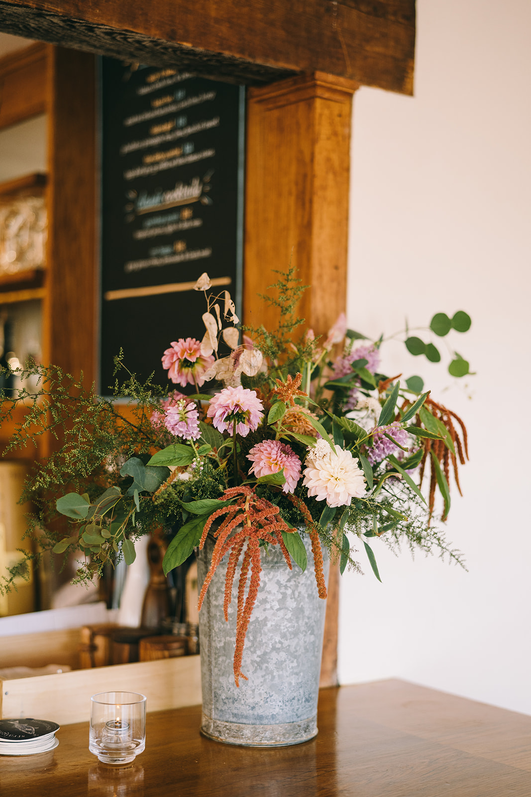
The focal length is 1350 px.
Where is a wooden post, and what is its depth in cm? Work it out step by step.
Position in the image: (301, 220)
Opposite edges: (291, 81), (325, 684)
Span in pixels = √((325 - 291)² + (684 - 81)²) = 604 px
Real span ≈ 74.1 cm
Distance from the camera = focal length × real span / span in pixels = 1350 × 74.1 / 604 = 165.6 cm
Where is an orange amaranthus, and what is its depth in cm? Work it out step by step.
Position in the image: (251, 533)
Opposite edges: (236, 685), (254, 492)
Span in pixels = √((254 - 236)² + (685 - 492)²) = 194 px
Real span ≈ 19.1 cm
Distance from the camera = focal length × real span / span in pixels = 1350 × 19.1 / 194 = 132.9 cm
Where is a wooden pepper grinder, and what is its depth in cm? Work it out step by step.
Position in the image: (155, 586)
Opposite edges: (154, 627), (158, 532)
Span in pixels = √((158 - 154)² + (627 - 532)²) = 95 px
Real span ≈ 12.1 cm
Distance from the camera = focal length × real span / span in pixels = 1350 × 12.1 / 95 = 171.9 cm
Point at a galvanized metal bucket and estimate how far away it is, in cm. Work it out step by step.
Position in the image: (264, 653)
Opposite edges: (256, 746), (270, 547)
Span in pixels = √((270 - 256)² + (746 - 547)²) = 199 px
Real span ≈ 21.2 cm
Distance from the camera = focal length × real span / span in pixels = 1350 × 21.2 / 199 = 143.8 cm
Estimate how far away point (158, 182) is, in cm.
201.9
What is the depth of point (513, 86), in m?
1.852
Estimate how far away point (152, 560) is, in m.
1.726
